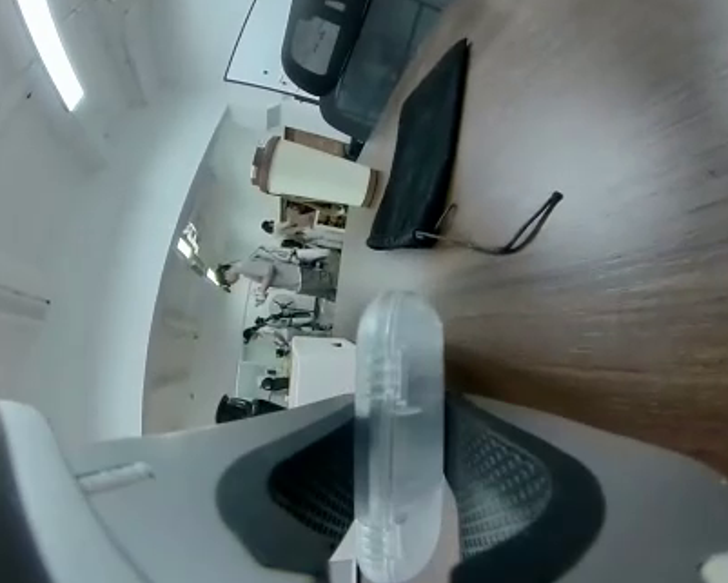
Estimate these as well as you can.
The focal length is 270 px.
Between pixel column 358, row 104 and pixel column 514, row 77, what's closest to the camera? -> pixel column 514, row 77
whats closer to the camera pixel column 191, row 153 or pixel column 296, row 131 -> pixel column 191, row 153
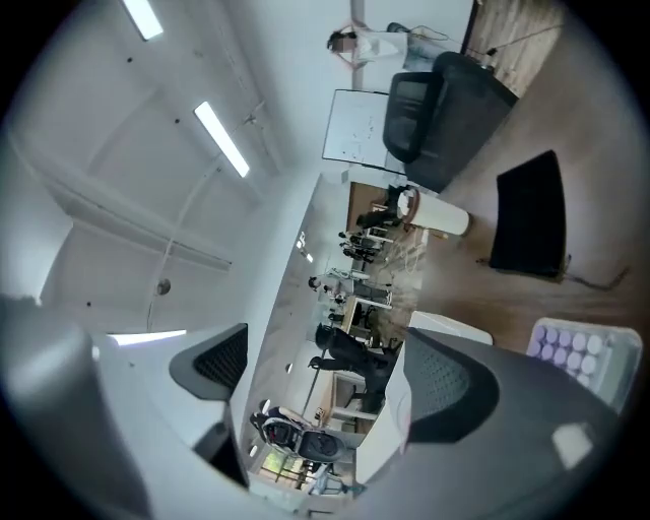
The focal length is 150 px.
Between pixel column 394, row 144 and pixel column 249, row 309, what's closest to the camera? -> pixel column 394, row 144
whats closer to the camera pixel column 254, row 338 or pixel column 254, row 205 -> pixel column 254, row 338
